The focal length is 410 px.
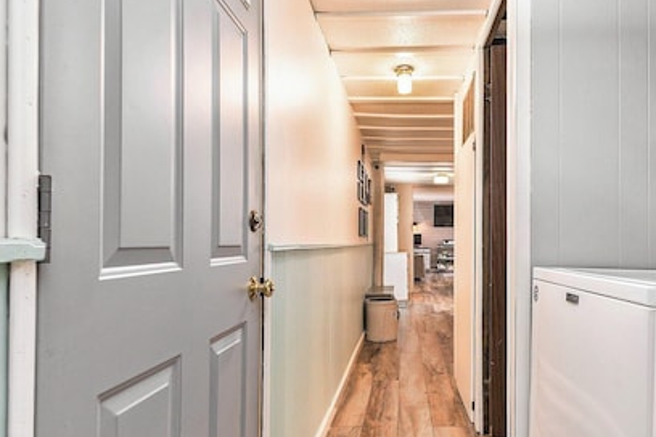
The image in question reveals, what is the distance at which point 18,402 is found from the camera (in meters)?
0.56

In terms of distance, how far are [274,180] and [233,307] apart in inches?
19.3

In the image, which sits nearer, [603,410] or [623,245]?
[603,410]

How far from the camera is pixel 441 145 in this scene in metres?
5.00

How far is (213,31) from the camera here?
1072 mm

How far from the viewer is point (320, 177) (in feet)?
7.88

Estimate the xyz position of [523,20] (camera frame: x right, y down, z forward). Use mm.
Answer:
(741, -745, 1480)

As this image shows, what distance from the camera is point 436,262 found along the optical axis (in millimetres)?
12498

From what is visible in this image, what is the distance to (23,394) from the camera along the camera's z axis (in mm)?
567

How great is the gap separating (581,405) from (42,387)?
1.14 m

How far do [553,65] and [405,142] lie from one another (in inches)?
141

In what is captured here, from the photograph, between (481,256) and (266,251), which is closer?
(266,251)

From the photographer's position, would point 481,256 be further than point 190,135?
Yes

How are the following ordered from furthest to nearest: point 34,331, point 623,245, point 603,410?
point 623,245 → point 603,410 → point 34,331

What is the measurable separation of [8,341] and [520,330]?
56.2 inches

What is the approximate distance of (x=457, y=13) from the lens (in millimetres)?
2114

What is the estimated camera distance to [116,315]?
731 millimetres

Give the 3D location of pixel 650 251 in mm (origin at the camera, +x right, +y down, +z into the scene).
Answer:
(1177, 120, 1346)

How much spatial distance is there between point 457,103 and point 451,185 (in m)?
6.54

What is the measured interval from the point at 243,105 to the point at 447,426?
6.62 ft

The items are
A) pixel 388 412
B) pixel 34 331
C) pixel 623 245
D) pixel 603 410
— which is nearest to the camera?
pixel 34 331

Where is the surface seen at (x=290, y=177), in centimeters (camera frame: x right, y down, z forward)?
(-14, -16, 173)

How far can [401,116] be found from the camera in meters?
3.92
